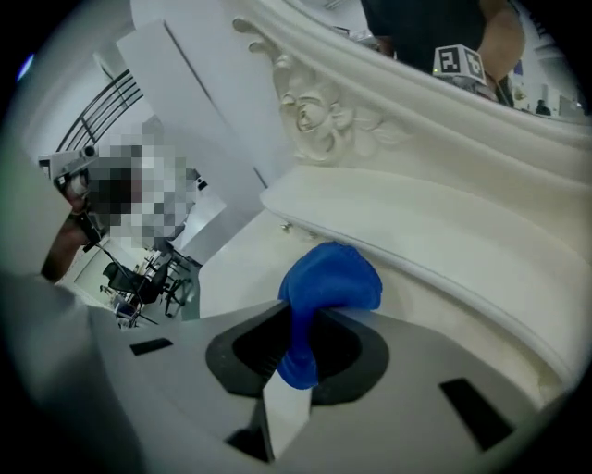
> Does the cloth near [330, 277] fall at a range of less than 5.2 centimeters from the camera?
nope
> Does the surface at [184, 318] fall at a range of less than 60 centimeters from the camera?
nope
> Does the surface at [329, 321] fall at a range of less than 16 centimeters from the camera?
yep
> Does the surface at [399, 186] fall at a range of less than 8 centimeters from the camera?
nope
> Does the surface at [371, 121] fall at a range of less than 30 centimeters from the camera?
yep
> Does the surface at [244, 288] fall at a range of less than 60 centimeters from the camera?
yep
